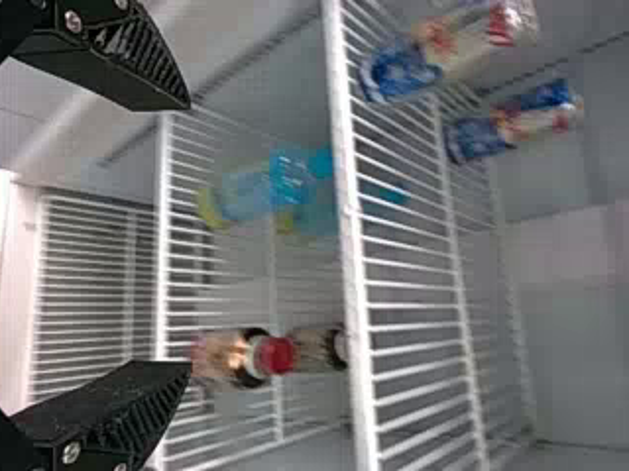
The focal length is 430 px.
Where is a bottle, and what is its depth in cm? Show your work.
Position in the image: (236, 358)
Edge pixels: (243, 330), (243, 387)
Size in pixels = 387 − 330 = 57 px
Actual size ≈ 5.8 cm
Distance from the camera = focal length × actual size / size in pixels = 430 × 5.8 / 57 = 43.8 cm
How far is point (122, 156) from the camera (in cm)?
72.0
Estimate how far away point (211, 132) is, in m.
0.601
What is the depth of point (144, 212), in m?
0.973
